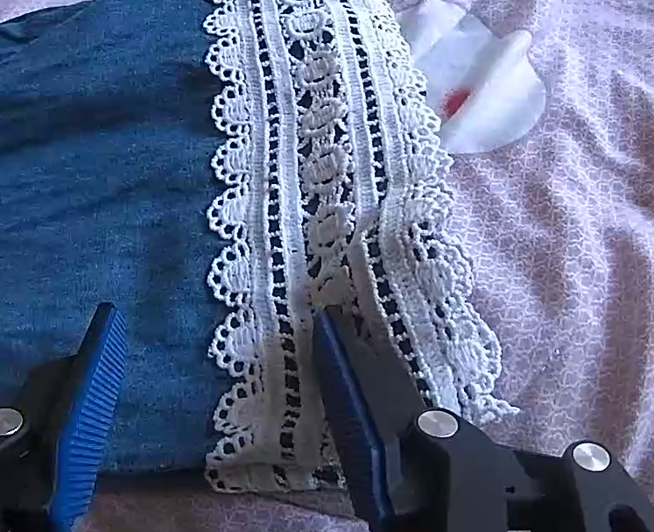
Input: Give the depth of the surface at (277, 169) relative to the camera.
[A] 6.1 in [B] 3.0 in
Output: A
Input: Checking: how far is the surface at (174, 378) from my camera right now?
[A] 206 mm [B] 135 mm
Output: B
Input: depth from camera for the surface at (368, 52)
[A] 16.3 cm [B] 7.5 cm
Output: A
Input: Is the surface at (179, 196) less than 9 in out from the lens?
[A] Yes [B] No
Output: A
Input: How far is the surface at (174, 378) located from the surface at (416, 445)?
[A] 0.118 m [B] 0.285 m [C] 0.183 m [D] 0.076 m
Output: D
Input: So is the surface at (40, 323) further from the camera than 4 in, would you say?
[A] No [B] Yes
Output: B
